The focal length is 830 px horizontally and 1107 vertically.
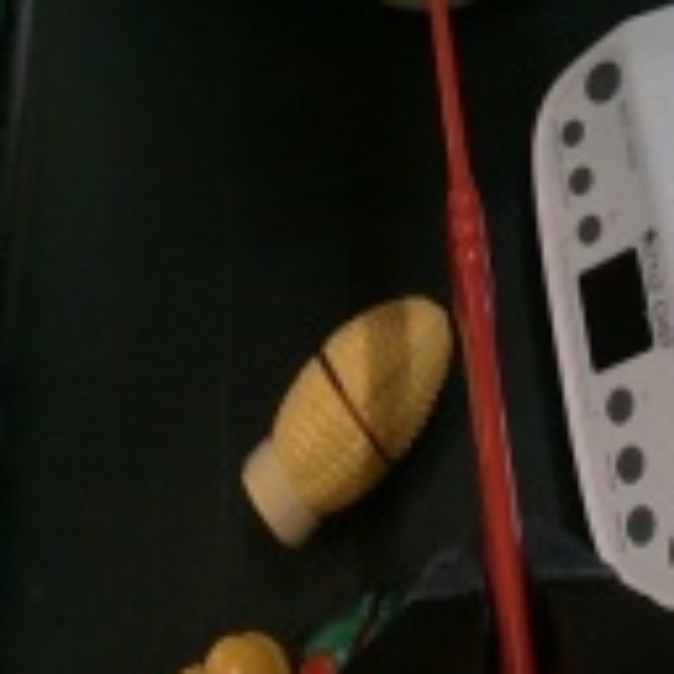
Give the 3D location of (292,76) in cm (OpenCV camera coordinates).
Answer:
(-1.5, -7.1, 31.5)

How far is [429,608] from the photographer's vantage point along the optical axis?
0.326 ft

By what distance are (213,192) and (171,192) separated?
0.02m

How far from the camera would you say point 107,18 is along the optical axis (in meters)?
0.36

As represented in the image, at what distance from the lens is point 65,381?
0.30 metres

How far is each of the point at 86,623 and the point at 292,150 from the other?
0.445ft

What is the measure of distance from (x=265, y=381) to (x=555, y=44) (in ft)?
0.42

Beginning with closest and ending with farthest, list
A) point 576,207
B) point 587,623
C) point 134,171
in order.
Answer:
1. point 587,623
2. point 576,207
3. point 134,171

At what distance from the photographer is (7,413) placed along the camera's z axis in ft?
0.99

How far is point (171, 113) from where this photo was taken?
0.33 m

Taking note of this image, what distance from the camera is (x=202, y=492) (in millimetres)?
263

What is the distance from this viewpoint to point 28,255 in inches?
12.84

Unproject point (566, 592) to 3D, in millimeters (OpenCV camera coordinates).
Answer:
(29, 24, 101)

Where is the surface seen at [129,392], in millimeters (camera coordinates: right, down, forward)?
(-68, 14, 287)

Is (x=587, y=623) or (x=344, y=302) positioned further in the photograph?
(x=344, y=302)

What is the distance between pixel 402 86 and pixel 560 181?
75mm

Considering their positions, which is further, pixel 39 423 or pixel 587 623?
pixel 39 423

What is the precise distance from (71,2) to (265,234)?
144mm

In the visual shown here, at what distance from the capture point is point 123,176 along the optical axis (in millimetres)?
325

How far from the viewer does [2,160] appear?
34.7 cm

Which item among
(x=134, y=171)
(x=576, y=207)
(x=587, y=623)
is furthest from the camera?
(x=134, y=171)

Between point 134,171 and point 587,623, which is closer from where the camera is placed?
point 587,623
